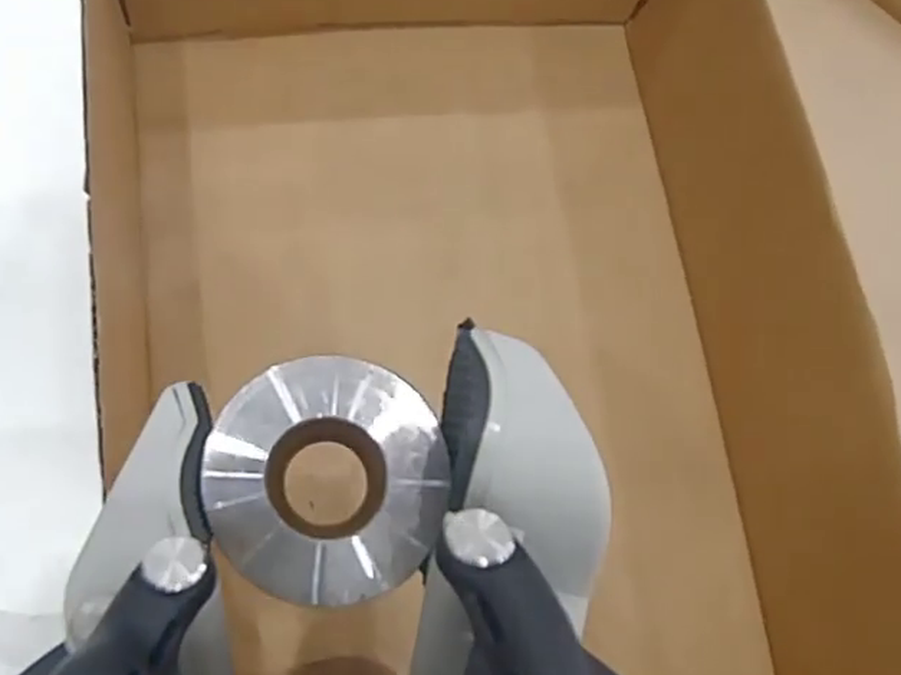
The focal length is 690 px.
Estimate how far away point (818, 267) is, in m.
0.198
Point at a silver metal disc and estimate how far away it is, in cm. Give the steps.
Pixel: (377, 540)
Edge pixels: (326, 356), (326, 606)
Apparent span = 606 - 356 = 250 px
Actual span ≈ 4.0 cm
Distance from the camera = focal length · actual span / apparent span = 690 · 4.0 / 250 = 11.0 cm
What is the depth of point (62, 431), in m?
0.228
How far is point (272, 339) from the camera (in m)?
0.235
